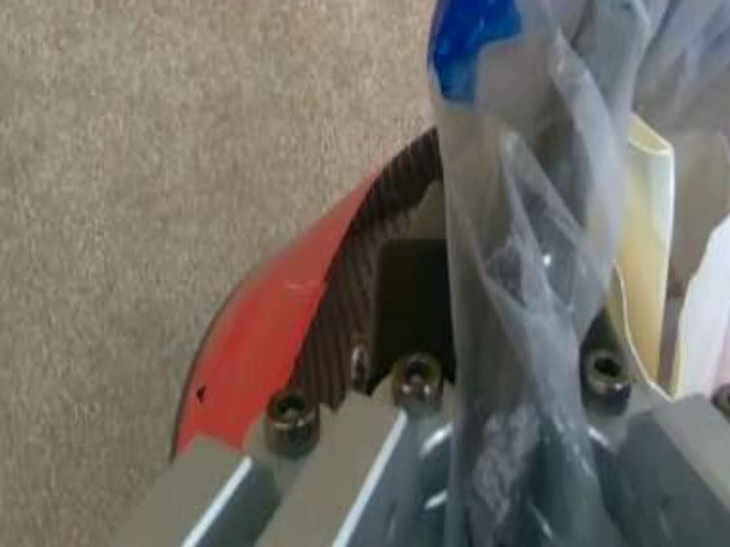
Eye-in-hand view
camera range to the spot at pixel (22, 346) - 385 millimetres
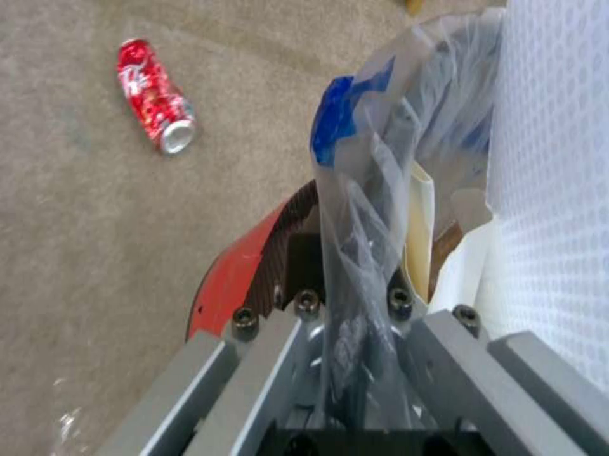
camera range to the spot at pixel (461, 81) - 131 millimetres
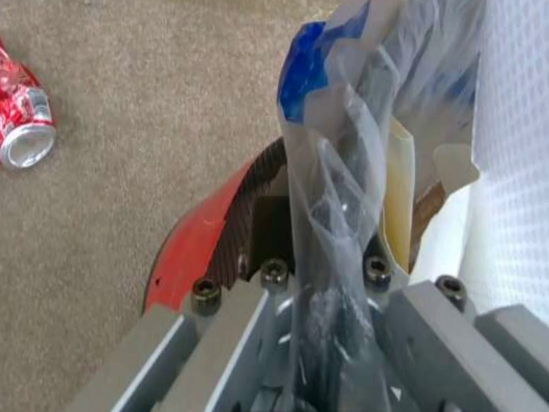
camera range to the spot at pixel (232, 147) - 469 millimetres
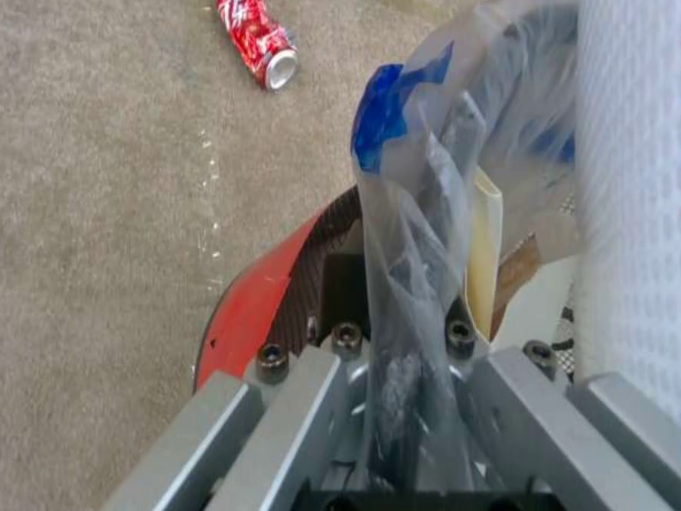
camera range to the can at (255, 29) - 517 millimetres
